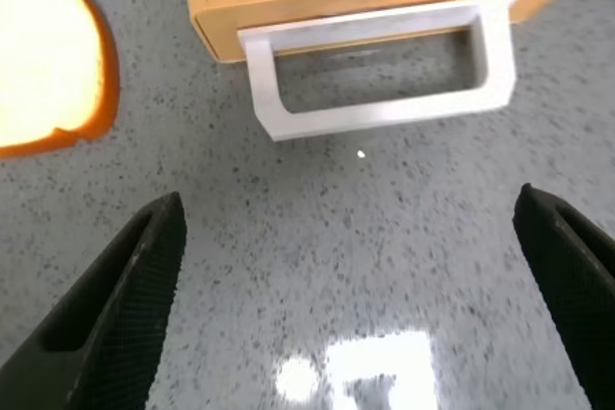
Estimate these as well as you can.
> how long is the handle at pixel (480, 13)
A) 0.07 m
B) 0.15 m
B) 0.15 m
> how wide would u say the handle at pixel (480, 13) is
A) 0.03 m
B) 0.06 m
B) 0.06 m
